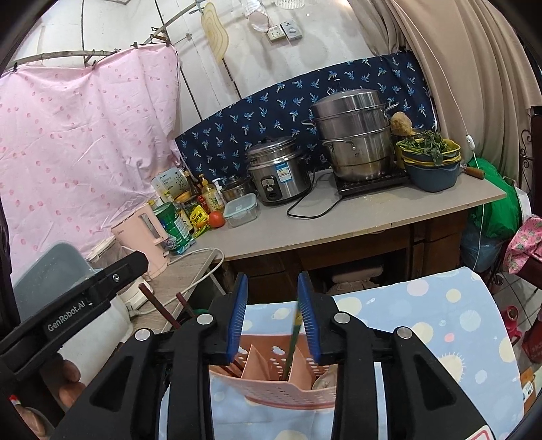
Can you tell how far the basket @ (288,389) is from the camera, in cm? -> roughly 18.5 cm
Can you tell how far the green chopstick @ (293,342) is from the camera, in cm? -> roughly 21.5 cm
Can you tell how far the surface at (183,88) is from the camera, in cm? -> roughly 102.5 cm
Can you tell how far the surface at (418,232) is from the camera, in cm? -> roughly 63.6 cm
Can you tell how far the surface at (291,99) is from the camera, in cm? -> roughly 89.2 cm
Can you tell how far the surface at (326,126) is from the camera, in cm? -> roughly 65.6 cm
